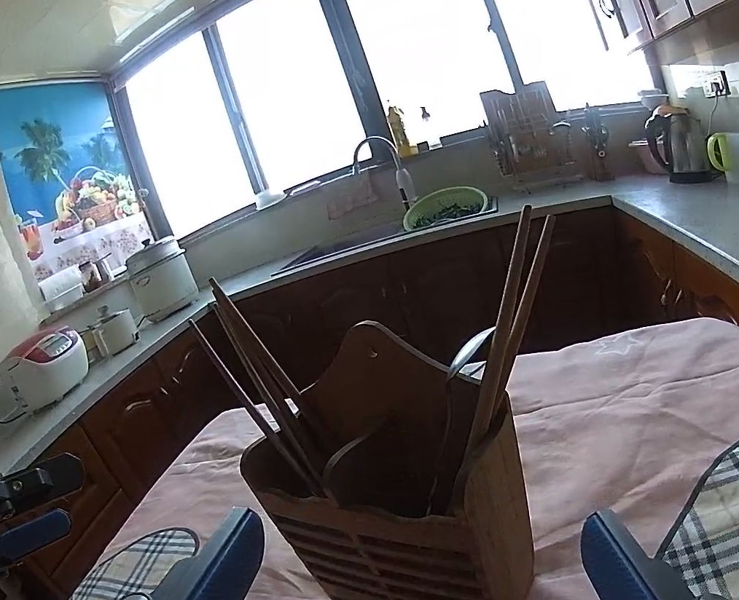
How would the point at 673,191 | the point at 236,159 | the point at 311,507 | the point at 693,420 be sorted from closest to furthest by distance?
the point at 311,507
the point at 693,420
the point at 673,191
the point at 236,159

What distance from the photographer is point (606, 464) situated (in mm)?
304

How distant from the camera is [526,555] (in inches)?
8.79

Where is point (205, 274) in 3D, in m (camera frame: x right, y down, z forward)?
(-0.880, -0.165, 2.306)

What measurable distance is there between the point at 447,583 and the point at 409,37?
2.131 metres

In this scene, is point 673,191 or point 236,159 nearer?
point 673,191

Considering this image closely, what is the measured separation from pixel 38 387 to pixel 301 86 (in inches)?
67.46

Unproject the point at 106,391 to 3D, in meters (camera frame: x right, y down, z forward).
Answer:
(-0.763, 0.222, 1.115)

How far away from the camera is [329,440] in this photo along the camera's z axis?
0.277m

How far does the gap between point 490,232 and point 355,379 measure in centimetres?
112.7

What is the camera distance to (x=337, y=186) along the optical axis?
1936mm

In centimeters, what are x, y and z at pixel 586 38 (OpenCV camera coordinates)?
(89.5, -123.1, 159.1)

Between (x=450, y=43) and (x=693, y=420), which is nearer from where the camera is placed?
(x=693, y=420)

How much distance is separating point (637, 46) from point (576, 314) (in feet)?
3.190

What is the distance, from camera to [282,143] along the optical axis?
214.5cm

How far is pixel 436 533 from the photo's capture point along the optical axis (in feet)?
0.594

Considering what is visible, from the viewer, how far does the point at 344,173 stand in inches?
80.04

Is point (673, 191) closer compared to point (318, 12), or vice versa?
point (673, 191)

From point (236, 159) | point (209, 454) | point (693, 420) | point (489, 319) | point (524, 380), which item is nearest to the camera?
point (693, 420)

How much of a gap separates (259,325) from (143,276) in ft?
1.890

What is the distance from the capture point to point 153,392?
4.205ft

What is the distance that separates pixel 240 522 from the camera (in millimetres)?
100
